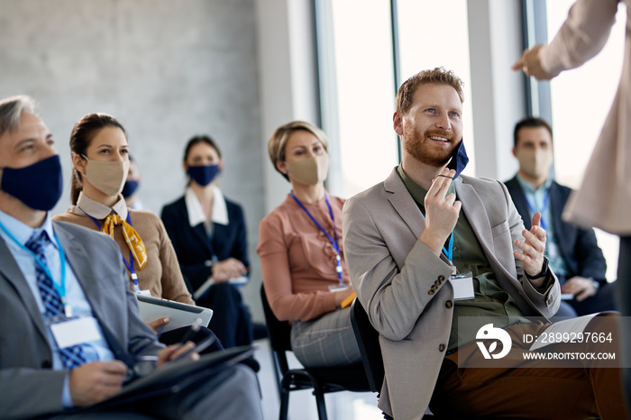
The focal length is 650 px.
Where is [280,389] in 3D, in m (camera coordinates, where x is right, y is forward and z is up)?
(-0.17, 3.23, -0.90)

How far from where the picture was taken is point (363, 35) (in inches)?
270

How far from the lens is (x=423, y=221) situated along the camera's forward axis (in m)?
2.24

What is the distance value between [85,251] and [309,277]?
1.60 meters

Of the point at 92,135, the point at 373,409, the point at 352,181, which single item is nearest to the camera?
the point at 92,135

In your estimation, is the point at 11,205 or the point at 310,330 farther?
the point at 310,330

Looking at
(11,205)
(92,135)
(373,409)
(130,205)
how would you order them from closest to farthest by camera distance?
(11,205), (92,135), (373,409), (130,205)

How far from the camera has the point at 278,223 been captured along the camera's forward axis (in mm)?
3430

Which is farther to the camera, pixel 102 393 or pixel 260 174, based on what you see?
pixel 260 174

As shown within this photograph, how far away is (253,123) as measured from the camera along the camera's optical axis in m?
7.71

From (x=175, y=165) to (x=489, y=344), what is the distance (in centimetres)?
569

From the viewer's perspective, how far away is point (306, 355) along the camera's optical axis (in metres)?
2.97

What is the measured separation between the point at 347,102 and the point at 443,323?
546 cm

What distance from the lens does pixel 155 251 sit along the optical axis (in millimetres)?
2994

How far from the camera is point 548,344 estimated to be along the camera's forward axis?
2.04 metres

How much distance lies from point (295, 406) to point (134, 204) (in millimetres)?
2258

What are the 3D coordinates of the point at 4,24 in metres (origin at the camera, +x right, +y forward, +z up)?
(-3.10, 6.41, 1.84)

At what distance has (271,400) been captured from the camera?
14.5ft

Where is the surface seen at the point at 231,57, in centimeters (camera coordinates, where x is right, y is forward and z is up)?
(-100, 765, 181)

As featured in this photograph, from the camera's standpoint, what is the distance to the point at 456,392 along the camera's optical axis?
2.04m

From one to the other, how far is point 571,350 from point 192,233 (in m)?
3.67

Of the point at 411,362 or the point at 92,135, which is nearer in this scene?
the point at 411,362

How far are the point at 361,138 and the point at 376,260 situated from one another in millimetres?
4957
